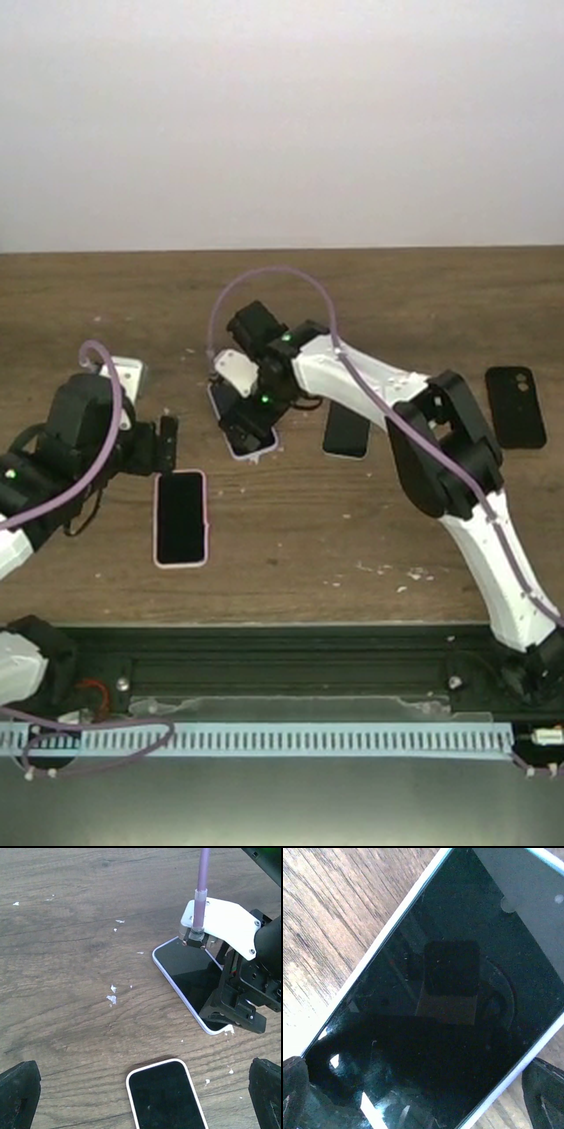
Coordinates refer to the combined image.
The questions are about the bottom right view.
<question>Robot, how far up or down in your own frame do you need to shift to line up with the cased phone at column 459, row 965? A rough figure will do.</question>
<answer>up by 0.04m</answer>
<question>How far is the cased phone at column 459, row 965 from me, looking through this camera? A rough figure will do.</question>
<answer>0.09m</answer>
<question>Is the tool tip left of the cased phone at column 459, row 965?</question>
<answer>yep</answer>
